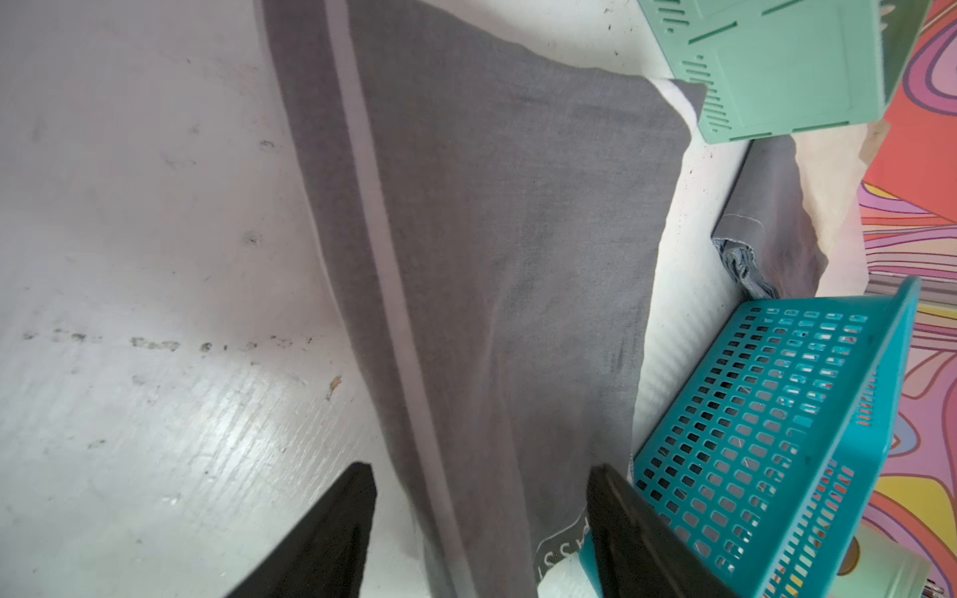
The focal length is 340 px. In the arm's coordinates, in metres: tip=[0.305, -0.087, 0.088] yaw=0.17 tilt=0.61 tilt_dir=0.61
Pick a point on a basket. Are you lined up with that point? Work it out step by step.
Basket: at (799, 65)
Going straight down, the gripper lands at: (393, 377)
Error right in the image ≈ 0.208 m
Error up in the image ≈ 0.141 m
Image right, in the arm's axes = (cos(yaw), sin(yaw)) = (cos(0.17), sin(0.17)) = (0.986, 0.169)
Image up, in the arm's axes = (-sin(yaw), cos(yaw)) = (-0.169, 0.986)
Move = error right × image right + error up × image up = 0.208 × (0.986, 0.169) + 0.141 × (-0.169, 0.986) = (0.181, 0.174) m
Target = tip + move = (0.305, -0.087) + (0.181, 0.174) = (0.486, 0.087) m
Length of the move = √(0.181² + 0.174²) = 0.251 m
Lined up (within 0.02 m)? 0.251 ≥ 0.02, so no
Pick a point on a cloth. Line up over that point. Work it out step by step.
Cloth: at (765, 237)
Going straight down, the gripper lands at: (393, 377)
Error right in the image ≈ 0.308 m
Error up in the image ≈ 0.050 m
Image right, in the arm's axes = (cos(yaw), sin(yaw)) = (cos(0.17), sin(0.17)) = (0.986, 0.169)
Image up, in the arm's axes = (-sin(yaw), cos(yaw)) = (-0.169, 0.986)
Move = error right × image right + error up × image up = 0.308 × (0.986, 0.169) + 0.050 × (-0.169, 0.986) = (0.295, 0.101) m
Target = tip + move = (0.305, -0.087) + (0.295, 0.101) = (0.600, 0.014) m
Length of the move = √(0.295² + 0.101²) = 0.312 m
Lined up to begin with (within 0.02 m)? 0.312 ≥ 0.02, so no
